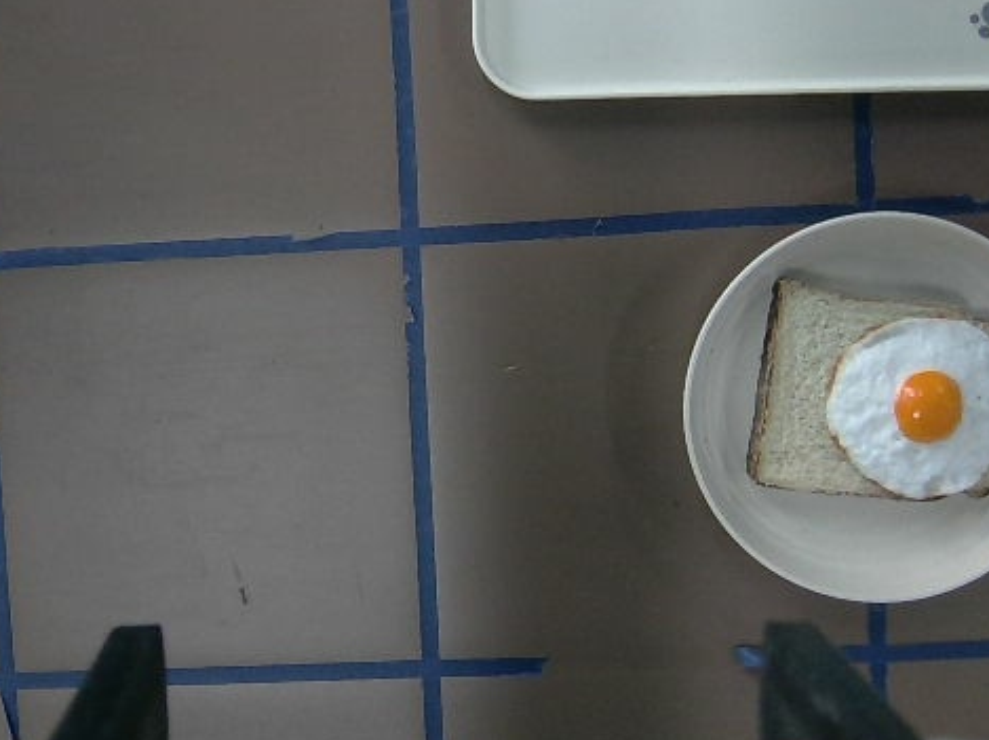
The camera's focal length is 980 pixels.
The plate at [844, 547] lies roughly 43.0 cm from the fingertips.
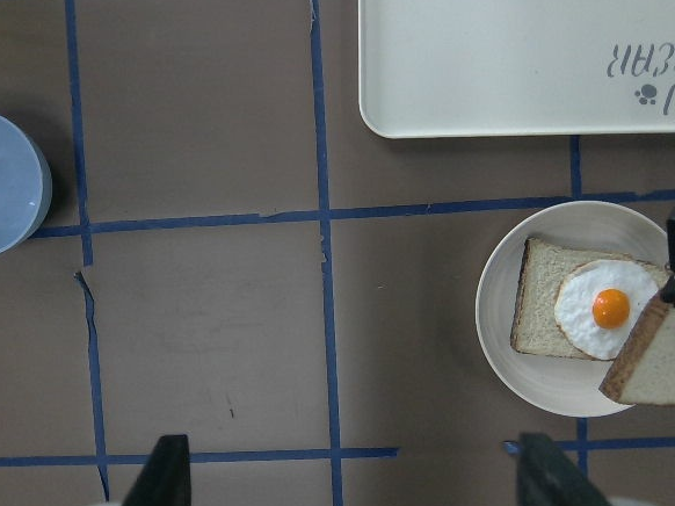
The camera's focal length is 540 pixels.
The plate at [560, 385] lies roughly 42.6 cm from the fingertips.
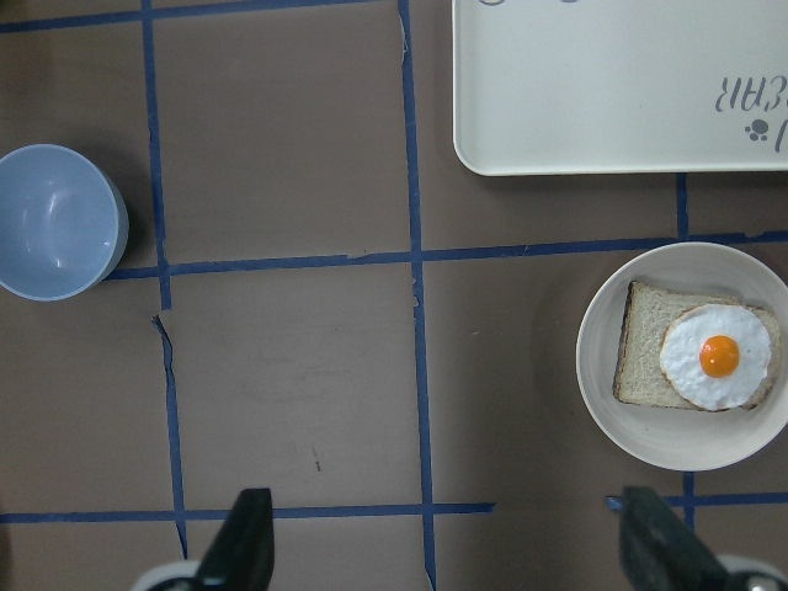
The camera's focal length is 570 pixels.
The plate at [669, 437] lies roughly 42.9 cm from the fingertips.
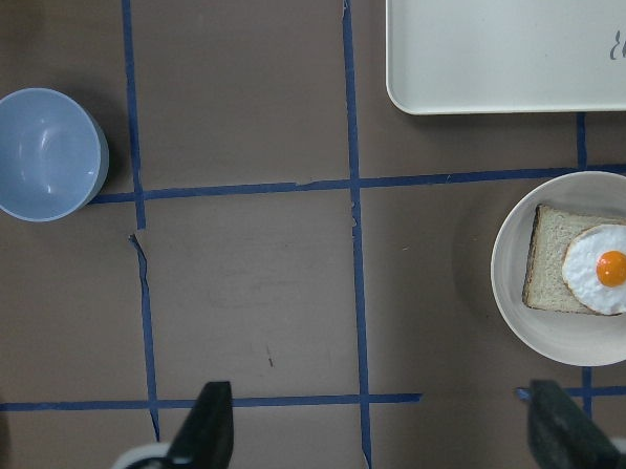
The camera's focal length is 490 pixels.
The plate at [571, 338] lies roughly 42.9 cm from the fingertips.
